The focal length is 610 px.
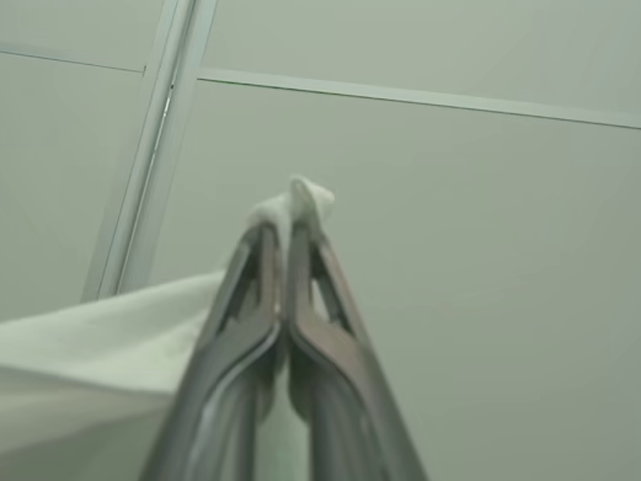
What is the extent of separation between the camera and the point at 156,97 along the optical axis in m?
0.790

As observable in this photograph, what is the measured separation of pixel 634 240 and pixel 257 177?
47.3cm

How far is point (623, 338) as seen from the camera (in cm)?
71.1

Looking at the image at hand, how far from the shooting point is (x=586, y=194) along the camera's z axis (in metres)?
0.763

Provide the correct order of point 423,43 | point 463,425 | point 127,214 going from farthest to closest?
1. point 423,43
2. point 127,214
3. point 463,425

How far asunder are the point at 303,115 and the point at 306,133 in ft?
0.091

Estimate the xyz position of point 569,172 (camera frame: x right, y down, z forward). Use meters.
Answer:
(0.316, -0.088, 0.770)

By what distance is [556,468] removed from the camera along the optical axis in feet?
2.195

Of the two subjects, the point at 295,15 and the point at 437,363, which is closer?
the point at 437,363

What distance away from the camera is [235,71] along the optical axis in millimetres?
807

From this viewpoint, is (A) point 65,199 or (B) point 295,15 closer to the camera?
(A) point 65,199

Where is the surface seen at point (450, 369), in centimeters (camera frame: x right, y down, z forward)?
(14.8, 14.6, 69.7)

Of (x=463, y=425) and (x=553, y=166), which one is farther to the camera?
(x=553, y=166)

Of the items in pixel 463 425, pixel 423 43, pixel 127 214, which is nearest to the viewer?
pixel 463 425

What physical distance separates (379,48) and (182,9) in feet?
0.945

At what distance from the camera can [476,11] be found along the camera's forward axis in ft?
2.754

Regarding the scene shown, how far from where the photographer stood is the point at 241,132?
30.67 inches

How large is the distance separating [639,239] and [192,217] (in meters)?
0.554

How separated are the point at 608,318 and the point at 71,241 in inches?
25.76

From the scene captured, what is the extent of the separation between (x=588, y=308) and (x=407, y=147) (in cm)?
29.2

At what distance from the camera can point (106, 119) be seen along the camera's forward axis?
780 millimetres

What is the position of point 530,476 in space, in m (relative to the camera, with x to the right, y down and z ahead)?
(0.227, 0.255, 0.666)

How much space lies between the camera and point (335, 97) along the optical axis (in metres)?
0.797
